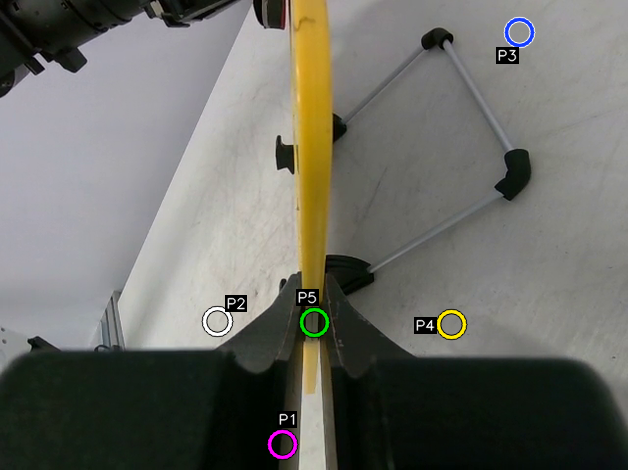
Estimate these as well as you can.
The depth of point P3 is 22.2cm.
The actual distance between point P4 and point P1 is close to 15.1cm.
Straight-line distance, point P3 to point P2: 35.3cm.
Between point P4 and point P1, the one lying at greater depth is point P4.
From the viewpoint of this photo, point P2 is 40.2cm away.
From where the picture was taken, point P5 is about 11.3cm away.
